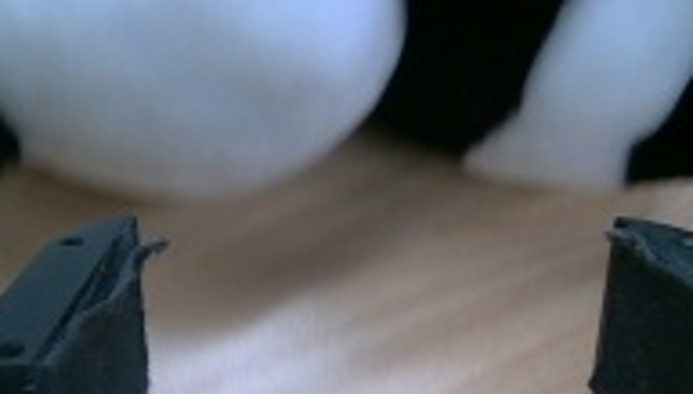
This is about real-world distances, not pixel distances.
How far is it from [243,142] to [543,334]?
0.312 feet

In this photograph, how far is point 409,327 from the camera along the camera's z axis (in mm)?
190

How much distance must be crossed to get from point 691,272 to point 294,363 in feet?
0.358

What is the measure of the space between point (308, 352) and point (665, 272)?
106 mm

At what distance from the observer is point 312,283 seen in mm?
191

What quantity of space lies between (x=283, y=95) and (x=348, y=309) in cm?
6.7

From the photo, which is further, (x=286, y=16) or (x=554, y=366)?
(x=554, y=366)

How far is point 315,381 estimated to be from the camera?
0.178 m

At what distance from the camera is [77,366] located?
0.242 feet

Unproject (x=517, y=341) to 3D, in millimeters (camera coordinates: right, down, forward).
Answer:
(42, 36, 195)

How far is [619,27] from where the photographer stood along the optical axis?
156 mm

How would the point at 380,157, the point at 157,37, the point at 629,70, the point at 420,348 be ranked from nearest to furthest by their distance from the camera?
the point at 157,37 < the point at 629,70 < the point at 420,348 < the point at 380,157

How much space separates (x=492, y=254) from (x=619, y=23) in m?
0.072

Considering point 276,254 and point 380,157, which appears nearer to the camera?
point 276,254

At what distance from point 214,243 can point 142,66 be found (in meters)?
0.066

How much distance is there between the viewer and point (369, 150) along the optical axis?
0.217 m

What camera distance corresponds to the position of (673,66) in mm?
161

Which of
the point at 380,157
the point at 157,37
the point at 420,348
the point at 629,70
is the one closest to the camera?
the point at 157,37

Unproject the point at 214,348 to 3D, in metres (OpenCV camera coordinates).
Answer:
(-0.030, 0.035, 0.177)

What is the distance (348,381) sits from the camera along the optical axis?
0.589 ft

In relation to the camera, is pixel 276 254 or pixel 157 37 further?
pixel 276 254

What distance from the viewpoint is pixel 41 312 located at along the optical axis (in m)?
0.076

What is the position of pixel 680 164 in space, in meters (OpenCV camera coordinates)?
(0.072, -0.007, 0.177)
